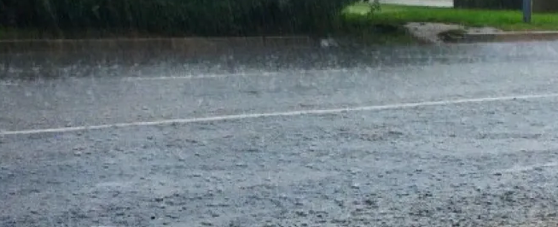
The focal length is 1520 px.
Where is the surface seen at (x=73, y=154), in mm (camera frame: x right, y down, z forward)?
(-1336, 270, 9881)

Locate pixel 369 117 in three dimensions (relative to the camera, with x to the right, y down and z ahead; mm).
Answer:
(756, 32, 12742)

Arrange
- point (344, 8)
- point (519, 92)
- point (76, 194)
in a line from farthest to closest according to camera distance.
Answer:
point (344, 8) > point (519, 92) > point (76, 194)

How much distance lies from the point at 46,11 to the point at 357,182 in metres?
16.2

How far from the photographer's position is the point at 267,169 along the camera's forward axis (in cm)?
944

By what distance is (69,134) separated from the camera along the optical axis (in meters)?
11.0

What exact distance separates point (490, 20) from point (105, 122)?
960 inches

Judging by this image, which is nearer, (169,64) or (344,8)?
(169,64)

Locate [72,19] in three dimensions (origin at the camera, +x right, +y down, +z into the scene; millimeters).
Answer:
(-3409, -1560, 25119)

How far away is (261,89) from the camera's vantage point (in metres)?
15.5

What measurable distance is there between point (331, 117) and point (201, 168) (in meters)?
3.42

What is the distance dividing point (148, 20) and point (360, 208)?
59.5 feet

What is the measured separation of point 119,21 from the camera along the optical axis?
2567cm

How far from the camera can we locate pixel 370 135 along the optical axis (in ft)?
37.5

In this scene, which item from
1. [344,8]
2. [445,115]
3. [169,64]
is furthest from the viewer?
[344,8]

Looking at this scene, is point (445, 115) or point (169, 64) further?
point (169, 64)

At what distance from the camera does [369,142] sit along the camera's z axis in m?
11.0

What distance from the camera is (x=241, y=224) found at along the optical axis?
7493 mm

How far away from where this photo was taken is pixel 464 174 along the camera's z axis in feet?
30.7

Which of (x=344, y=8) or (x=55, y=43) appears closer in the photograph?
(x=55, y=43)

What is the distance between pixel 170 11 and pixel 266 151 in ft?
52.0

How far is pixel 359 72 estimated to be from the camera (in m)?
18.5

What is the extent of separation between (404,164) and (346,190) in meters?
1.24
